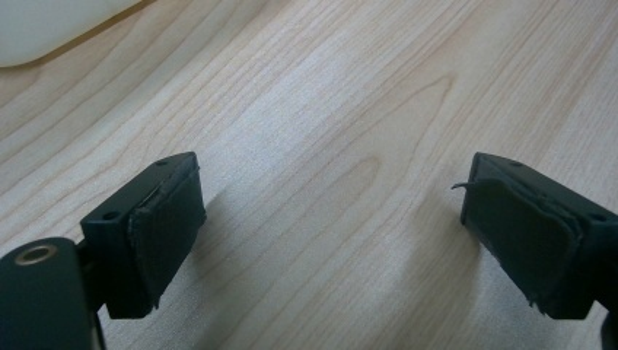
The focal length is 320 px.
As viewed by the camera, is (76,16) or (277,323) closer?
(277,323)

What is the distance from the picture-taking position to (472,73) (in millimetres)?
125

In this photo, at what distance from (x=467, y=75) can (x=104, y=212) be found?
0.129 meters

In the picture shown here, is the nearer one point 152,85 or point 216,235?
point 216,235

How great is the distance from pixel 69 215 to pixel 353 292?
9.2cm

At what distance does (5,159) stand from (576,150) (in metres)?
0.198

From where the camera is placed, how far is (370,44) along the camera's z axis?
5.14 inches

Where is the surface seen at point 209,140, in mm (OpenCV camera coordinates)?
(-35, -12, 111)

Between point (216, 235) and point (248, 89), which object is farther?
point (248, 89)

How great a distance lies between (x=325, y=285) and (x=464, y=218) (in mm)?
48

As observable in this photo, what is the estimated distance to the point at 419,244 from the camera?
9.7cm

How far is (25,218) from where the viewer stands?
0.325 feet

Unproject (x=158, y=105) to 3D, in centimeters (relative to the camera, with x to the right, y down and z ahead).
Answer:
(-5.6, -2.6, 11.7)

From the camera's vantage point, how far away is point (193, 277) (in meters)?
0.092

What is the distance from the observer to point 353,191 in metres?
0.104

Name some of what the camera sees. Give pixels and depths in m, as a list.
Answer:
- box (51,24): 0.124 m

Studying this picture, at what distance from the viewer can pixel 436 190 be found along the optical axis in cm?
10.4

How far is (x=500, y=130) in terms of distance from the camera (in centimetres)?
11.4
